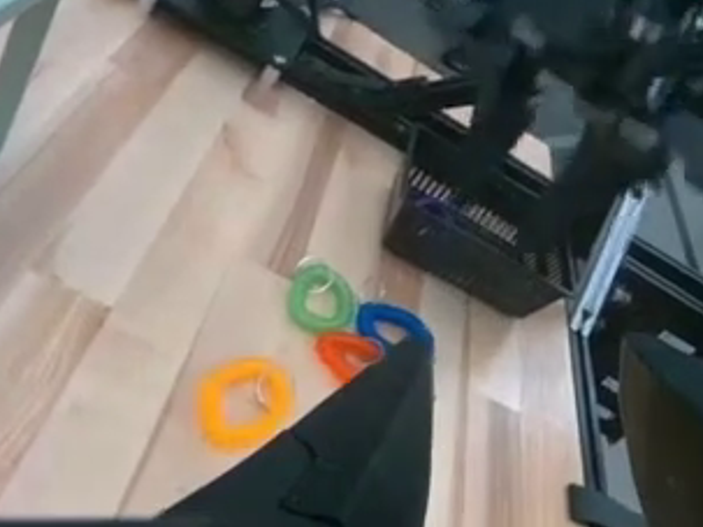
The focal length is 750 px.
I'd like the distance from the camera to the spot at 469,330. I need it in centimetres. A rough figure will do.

55 cm.

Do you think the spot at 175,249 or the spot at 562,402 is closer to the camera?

The spot at 175,249.

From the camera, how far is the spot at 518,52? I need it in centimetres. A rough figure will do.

36 cm.

